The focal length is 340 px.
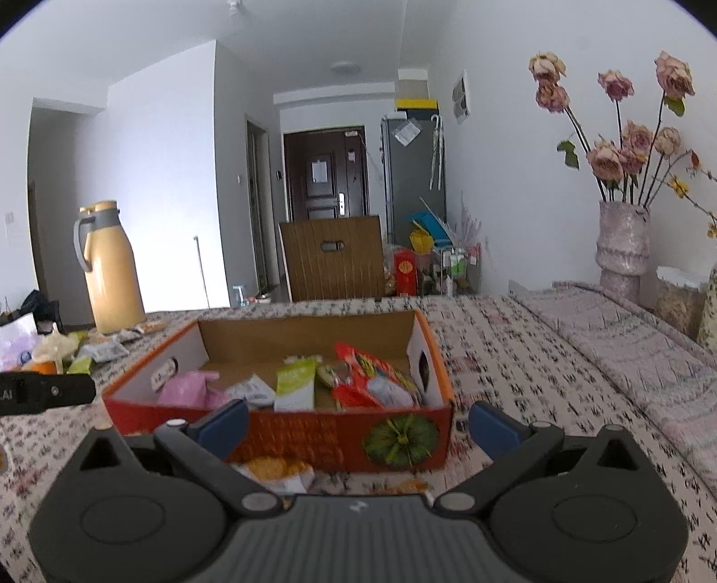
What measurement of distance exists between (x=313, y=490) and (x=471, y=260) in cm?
198.5

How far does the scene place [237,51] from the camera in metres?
2.541

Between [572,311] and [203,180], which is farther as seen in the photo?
[203,180]

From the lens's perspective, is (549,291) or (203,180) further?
(203,180)

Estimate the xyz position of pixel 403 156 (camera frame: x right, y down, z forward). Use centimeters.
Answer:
(40.6, -124.6, 290.0)

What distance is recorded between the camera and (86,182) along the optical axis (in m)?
2.521

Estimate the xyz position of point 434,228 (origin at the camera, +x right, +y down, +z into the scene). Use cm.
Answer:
(60.9, -51.1, 263.6)

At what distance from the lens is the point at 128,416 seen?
9.51 inches

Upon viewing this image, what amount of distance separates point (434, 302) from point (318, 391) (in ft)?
1.293

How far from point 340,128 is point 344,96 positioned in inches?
19.10

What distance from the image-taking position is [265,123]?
12.523ft

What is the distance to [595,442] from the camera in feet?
0.208

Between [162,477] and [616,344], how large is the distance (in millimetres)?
576

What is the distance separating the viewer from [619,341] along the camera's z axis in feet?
1.383

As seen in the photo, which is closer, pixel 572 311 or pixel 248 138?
pixel 572 311

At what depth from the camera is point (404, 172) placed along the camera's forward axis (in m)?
2.945

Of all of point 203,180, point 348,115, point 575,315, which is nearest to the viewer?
point 575,315

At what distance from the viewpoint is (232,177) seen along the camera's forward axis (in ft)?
9.660

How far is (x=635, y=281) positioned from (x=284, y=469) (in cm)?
72.1

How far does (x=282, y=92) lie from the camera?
401.9 cm

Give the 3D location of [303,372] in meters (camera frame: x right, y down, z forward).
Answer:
(-0.064, 0.093, 0.379)

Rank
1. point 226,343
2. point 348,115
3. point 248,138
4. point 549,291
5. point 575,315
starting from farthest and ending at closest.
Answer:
1. point 348,115
2. point 248,138
3. point 549,291
4. point 575,315
5. point 226,343

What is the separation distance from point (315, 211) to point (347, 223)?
11.879 ft
